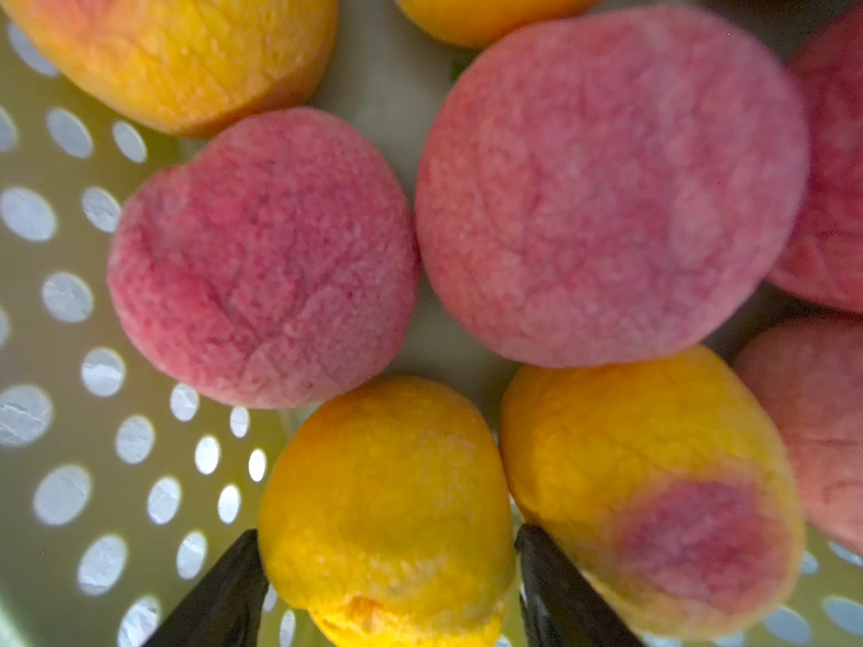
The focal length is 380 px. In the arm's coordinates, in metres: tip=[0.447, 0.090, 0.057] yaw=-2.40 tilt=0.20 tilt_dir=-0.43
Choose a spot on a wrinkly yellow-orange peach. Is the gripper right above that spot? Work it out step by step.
Wrinkly yellow-orange peach: pixel (187, 64)
Spot straight below the gripper: (394, 549)
Offset right in the picture ≈ -0.033 m
Offset up in the picture ≈ 0.097 m
Picture right, in the arm's axes = (cos(yaw), sin(yaw)) = (cos(-2.40), sin(-2.40)) = (-0.737, -0.675)
Picture up, in the arm's axes = (-sin(yaw), cos(yaw)) = (0.675, -0.737)
Move = offset right * picture right + offset up * picture up = -0.033 * (-0.737, -0.675) + 0.097 * (0.675, -0.737) = (0.090, -0.049) m
Target = tip + move = (0.447, 0.090) + (0.090, -0.049) = (0.537, 0.041) m
Length of the move = sqrt(0.090^2 + (-0.049)^2) = 0.102 m
Lined up (within 0.02 m)? 0.102 >= 0.02, so no
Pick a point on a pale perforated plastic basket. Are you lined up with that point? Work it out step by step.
Pale perforated plastic basket: pixel (77, 482)
Spot straight below the gripper: (394, 549)
Offset right in the picture ≈ -0.052 m
Offset up in the picture ≈ 0.033 m
Picture right, in the arm's axes = (cos(yaw), sin(yaw)) = (cos(-2.40), sin(-2.40)) = (-0.737, -0.675)
Picture up, in the arm's axes = (-sin(yaw), cos(yaw)) = (0.675, -0.737)
Move = offset right * picture right + offset up * picture up = -0.052 * (-0.737, -0.675) + 0.033 * (0.675, -0.737) = (0.061, 0.011) m
Target = tip + move = (0.447, 0.090) + (0.061, 0.011) = (0.508, 0.101) m
Length of the move = sqrt(0.061^2 + 0.011^2) = 0.062 m
Lined up (within 0.02 m)? 0.062 >= 0.02, so no
